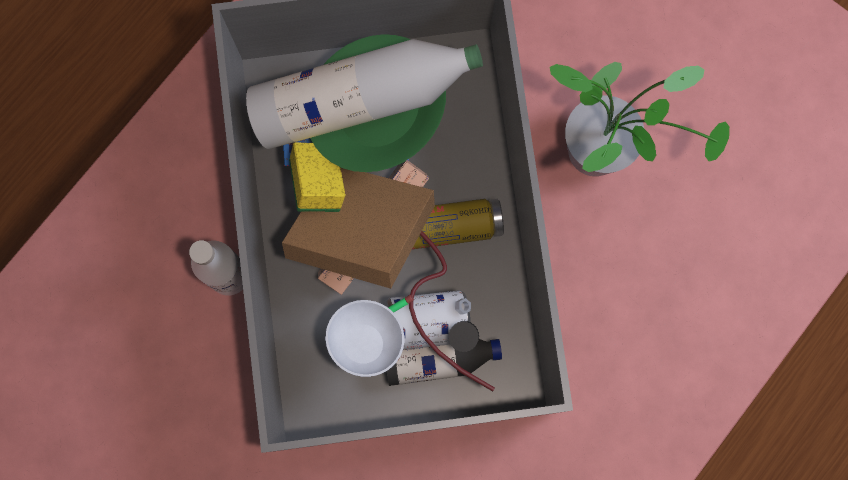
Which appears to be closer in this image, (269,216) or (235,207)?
(235,207)

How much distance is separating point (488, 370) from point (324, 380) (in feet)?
0.787

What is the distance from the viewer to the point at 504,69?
171.7 centimetres

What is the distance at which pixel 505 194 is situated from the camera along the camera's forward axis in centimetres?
179.8

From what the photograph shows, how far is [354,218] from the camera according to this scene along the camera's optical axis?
162.3cm

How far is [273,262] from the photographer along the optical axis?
178.0cm

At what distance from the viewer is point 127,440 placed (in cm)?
174.0

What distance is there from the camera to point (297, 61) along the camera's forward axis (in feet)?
6.003

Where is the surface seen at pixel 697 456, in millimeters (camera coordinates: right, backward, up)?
(396, -1741, -314)

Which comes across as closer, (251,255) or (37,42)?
(251,255)

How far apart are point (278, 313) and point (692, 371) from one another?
0.614 metres

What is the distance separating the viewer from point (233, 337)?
1765 millimetres

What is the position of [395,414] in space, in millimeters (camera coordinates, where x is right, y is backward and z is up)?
(-41, -1745, -254)

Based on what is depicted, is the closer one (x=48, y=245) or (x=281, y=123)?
(x=281, y=123)

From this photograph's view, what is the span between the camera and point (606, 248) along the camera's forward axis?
178.9cm

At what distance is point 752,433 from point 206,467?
1.256 m

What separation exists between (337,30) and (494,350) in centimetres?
51.9
